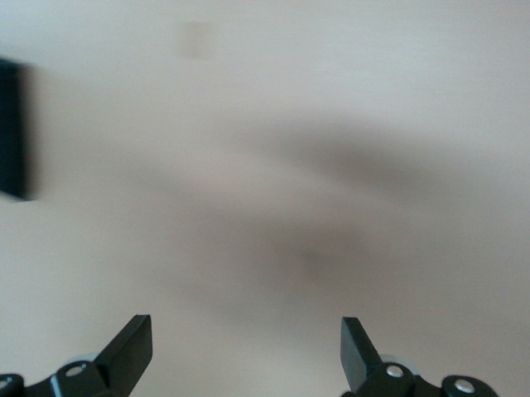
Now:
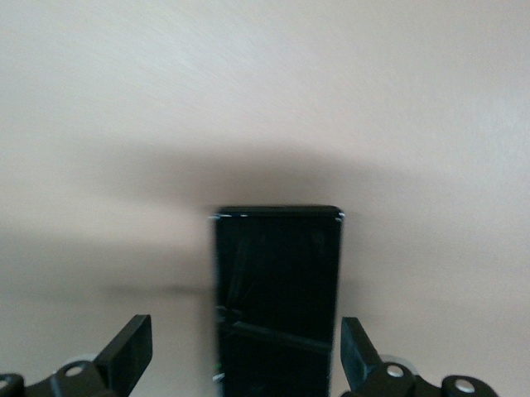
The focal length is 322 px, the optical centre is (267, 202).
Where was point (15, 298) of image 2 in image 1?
[463, 349]
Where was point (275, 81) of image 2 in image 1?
out of view
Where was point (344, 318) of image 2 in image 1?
on the gripper
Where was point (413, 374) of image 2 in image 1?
on the gripper
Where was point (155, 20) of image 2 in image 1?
out of view
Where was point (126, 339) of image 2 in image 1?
on the gripper
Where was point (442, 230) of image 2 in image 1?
out of view
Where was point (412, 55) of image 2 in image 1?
out of view
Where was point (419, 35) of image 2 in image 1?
out of view
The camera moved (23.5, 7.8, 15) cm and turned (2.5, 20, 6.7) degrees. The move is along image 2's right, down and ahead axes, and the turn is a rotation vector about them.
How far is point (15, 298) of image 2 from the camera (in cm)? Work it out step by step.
Same point in image 1: (463, 349)
Lens distortion: small
With the camera's turn undone = (463, 349) rotated by (-2.5, -20, -6.7) degrees = (348, 330)
Disparity in x = 348 − 15 = 333 px
Pixels from centre = 348 − 267 = 81 px
Depth = (focal length × move right − pixels from centre × move ahead) / disparity = (322 × 23.5 − 81 × 15) / 333 = (7567 − 1215) / 333 = 6352 / 333 = 19.1 cm
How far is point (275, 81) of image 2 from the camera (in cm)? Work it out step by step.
Same point in image 1: out of view, so can't triangulate
Estimated depth ≈ 16.6 cm
